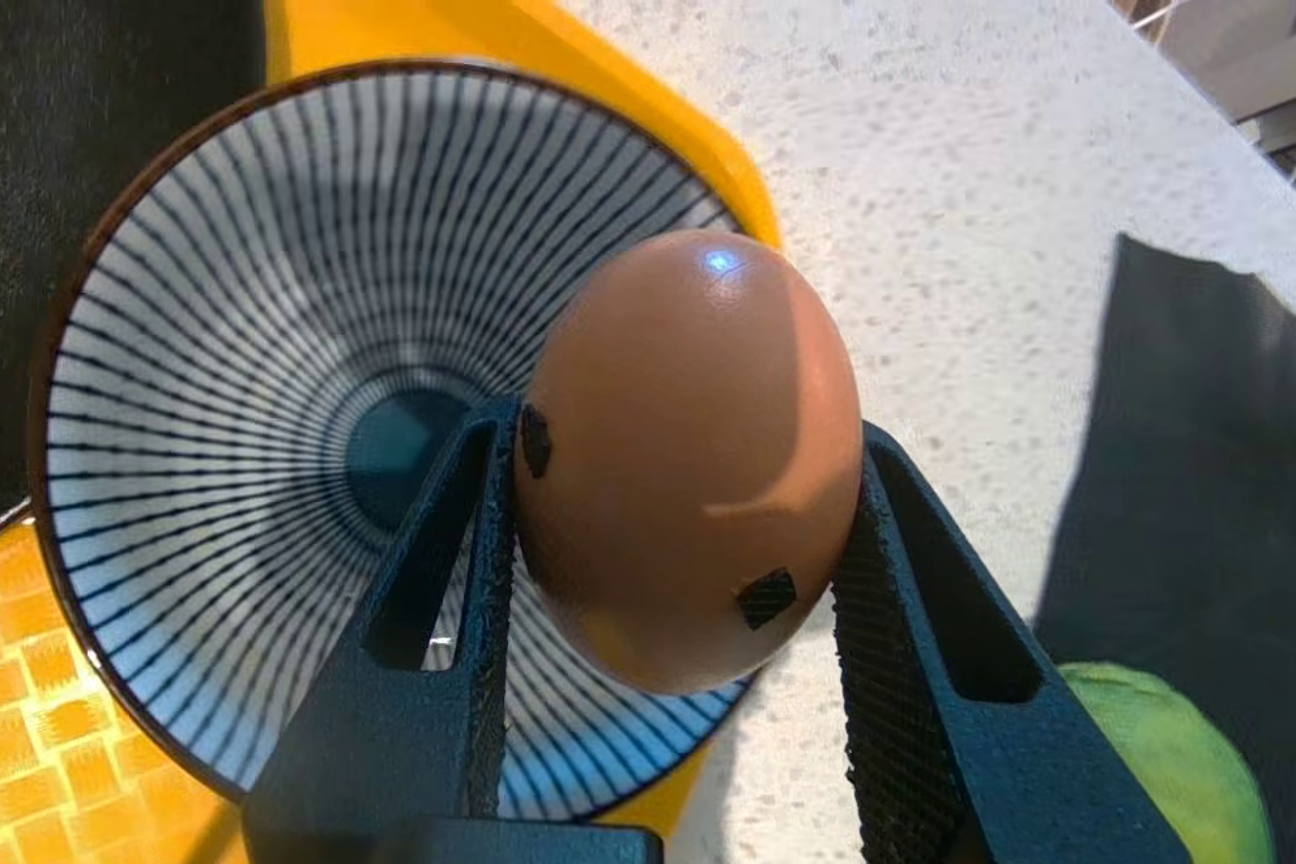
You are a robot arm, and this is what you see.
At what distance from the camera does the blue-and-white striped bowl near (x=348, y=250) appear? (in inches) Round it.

6in

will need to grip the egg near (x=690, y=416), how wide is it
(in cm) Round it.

4cm

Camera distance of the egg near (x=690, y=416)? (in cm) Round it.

9cm

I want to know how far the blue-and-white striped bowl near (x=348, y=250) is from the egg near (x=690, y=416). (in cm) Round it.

8cm

